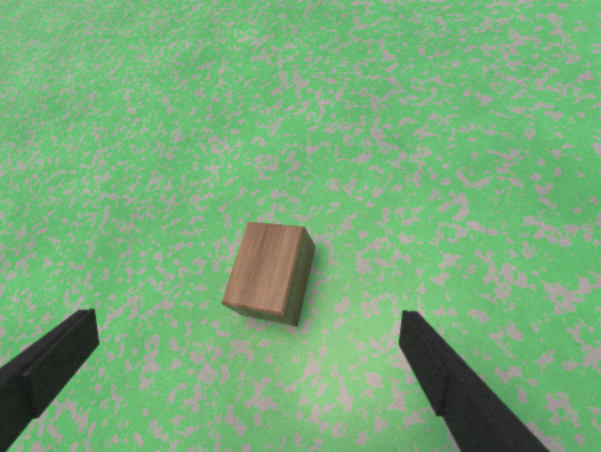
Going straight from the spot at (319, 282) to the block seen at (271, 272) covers 3.5cm.
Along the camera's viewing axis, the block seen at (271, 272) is 18.3cm out.
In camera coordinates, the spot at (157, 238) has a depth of 25.2cm.
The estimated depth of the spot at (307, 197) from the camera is 23.3cm.
